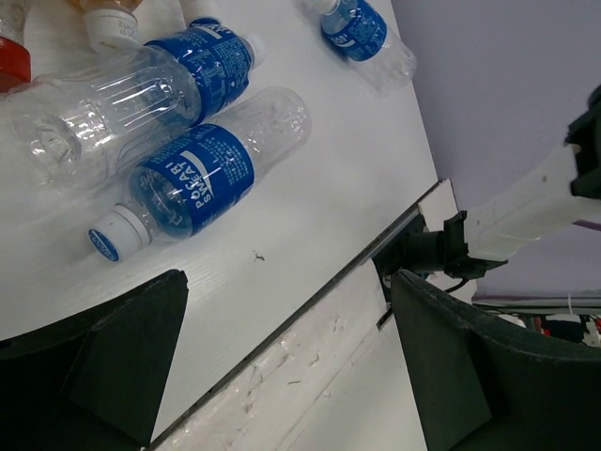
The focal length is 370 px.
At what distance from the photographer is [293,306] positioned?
1.271 ft

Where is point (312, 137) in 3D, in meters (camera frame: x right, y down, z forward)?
(0.011, -0.112, 0.443)

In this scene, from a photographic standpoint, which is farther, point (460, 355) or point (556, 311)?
point (556, 311)

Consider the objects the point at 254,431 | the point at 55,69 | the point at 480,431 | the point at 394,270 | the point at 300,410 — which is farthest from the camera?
the point at 394,270

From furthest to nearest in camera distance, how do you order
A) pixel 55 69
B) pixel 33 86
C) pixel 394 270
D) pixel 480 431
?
pixel 394 270 > pixel 55 69 > pixel 33 86 > pixel 480 431

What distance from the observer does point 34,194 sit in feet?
0.72

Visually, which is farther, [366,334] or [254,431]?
[366,334]

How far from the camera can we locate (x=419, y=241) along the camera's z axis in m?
0.55

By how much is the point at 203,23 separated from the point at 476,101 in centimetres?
60.9

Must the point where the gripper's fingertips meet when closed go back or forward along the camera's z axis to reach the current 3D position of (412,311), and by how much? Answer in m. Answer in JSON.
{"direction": "back", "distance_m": 0.031}

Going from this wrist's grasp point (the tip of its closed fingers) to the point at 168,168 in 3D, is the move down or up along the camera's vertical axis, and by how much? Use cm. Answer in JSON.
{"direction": "up", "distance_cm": 5.5}

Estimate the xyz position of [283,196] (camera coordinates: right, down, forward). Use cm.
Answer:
(-2.1, -3.6, 39.2)

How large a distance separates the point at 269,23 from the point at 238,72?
16.6 centimetres

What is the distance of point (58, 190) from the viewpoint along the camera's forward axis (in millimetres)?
231

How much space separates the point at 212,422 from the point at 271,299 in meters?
0.12

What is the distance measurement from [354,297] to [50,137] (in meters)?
0.37

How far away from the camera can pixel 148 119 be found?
0.742 ft

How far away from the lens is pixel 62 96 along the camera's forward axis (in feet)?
0.64

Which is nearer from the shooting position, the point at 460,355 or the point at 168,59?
the point at 460,355

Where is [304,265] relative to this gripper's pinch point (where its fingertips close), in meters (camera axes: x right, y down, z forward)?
(0.008, 0.022, 0.259)

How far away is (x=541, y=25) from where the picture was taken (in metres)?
0.62

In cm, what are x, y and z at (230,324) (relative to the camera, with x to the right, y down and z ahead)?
(-6.4, 8.2, 32.3)

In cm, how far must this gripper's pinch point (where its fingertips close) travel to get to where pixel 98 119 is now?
14.7

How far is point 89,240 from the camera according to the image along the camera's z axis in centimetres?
24.2

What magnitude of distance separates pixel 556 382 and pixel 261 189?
331mm

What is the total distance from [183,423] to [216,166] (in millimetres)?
196

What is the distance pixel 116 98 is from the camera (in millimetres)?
215
